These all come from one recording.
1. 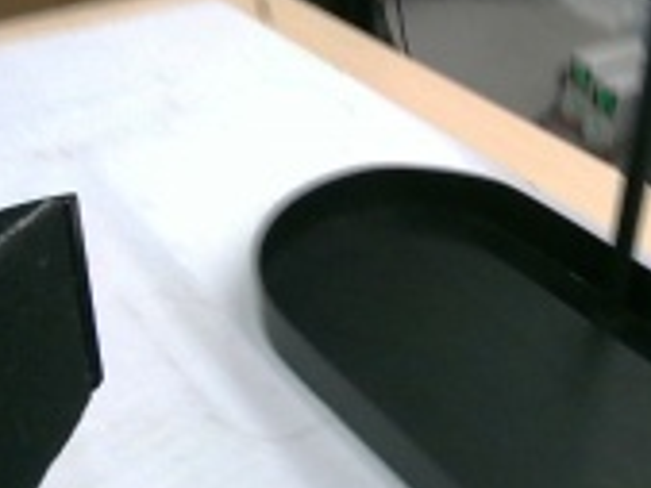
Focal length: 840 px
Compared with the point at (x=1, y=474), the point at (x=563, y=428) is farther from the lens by 0.274 m.
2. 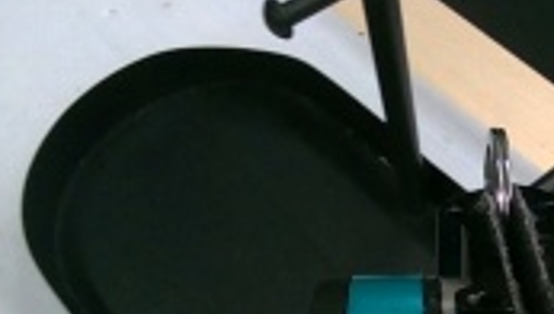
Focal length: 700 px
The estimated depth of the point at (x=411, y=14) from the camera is 0.407 m.
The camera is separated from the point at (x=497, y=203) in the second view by 0.106 m.
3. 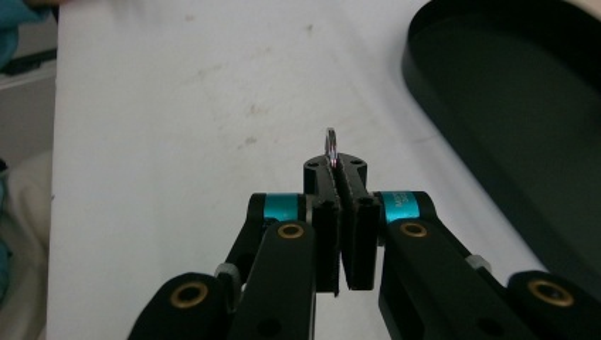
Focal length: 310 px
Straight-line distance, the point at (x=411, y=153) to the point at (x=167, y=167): 0.191 m.
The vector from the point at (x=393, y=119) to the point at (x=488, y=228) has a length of 0.105 m.
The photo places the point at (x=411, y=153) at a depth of 0.234 m.
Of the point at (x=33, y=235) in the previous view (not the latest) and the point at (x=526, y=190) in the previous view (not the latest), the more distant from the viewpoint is the point at (x=33, y=235) in the previous view (not the latest).
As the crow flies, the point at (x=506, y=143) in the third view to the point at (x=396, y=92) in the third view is 0.093 m.
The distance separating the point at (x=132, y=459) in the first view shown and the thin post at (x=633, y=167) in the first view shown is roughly 0.237 m.
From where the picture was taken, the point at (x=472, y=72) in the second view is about 0.378 m away.
